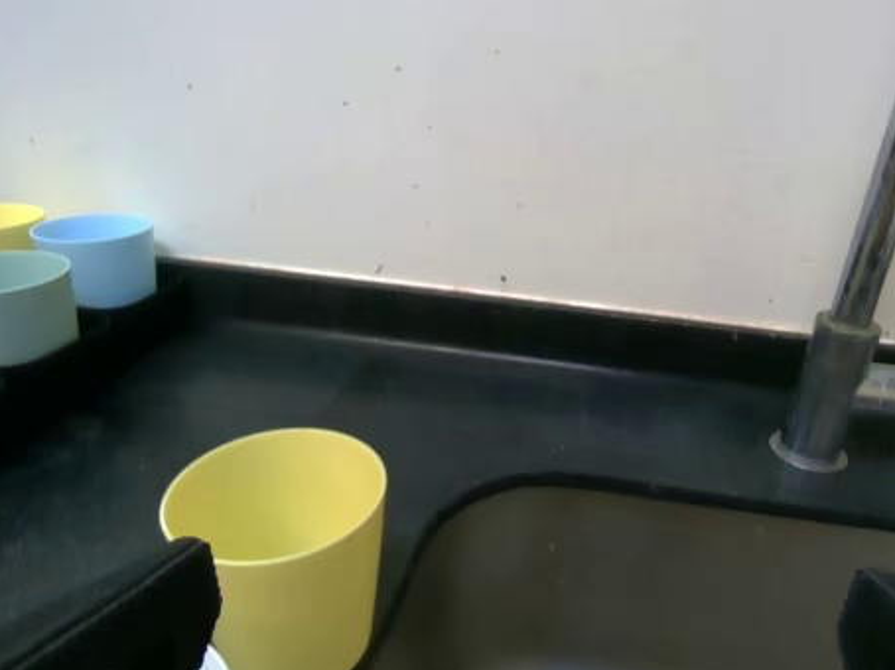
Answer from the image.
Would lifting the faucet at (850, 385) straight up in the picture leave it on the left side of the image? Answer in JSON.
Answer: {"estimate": "no"}
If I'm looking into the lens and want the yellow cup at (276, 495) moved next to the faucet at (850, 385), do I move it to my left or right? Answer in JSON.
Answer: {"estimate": "left"}
